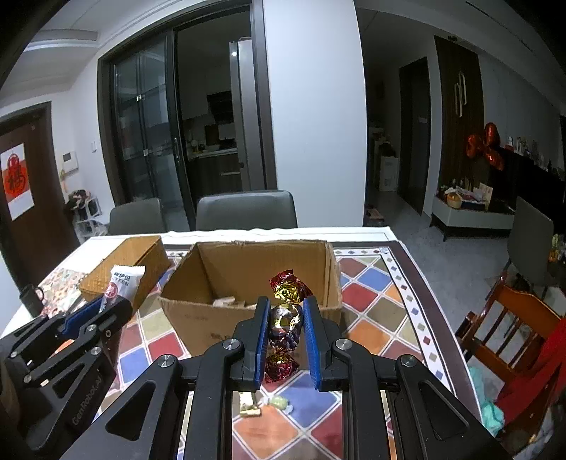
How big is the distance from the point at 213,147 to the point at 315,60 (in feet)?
9.391

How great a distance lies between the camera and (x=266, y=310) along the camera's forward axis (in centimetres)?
10.2

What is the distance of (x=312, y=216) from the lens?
1.508 meters

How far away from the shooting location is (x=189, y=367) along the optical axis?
6.3 centimetres

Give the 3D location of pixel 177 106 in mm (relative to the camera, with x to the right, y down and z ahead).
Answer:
(-816, -1024, 1247)

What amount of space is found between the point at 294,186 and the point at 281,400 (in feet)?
4.291

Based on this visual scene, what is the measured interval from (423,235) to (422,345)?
214.8 centimetres

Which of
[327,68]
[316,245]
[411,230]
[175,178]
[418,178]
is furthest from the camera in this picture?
[418,178]

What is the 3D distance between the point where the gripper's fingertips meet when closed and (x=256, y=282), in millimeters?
272

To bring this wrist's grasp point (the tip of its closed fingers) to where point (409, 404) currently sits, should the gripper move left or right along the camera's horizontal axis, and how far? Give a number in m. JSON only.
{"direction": "right", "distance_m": 0.035}

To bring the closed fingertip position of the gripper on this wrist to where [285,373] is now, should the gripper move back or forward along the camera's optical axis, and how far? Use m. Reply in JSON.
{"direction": "back", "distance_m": 0.027}

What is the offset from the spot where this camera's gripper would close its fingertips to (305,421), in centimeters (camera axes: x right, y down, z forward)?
(2.4, 20.6, 9.6)

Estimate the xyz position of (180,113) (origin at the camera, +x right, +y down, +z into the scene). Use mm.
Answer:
(-812, -996, 1314)

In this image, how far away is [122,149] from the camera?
4.681ft

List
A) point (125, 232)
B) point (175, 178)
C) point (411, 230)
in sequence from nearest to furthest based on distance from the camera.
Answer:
point (125, 232), point (175, 178), point (411, 230)

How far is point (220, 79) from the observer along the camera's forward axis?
2641mm

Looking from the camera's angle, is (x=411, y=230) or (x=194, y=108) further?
(x=194, y=108)

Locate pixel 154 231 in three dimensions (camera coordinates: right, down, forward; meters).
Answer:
(-0.604, -0.054, 0.871)

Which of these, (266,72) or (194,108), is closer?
(266,72)

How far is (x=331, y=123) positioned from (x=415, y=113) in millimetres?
2126

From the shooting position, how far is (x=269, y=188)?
1.437 meters

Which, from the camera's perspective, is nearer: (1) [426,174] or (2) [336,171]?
(2) [336,171]

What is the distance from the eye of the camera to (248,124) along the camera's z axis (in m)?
1.366

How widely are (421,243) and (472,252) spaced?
0.647 metres

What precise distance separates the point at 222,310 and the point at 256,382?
18.4 cm

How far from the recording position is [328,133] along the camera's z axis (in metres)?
1.214

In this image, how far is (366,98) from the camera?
1.068 metres
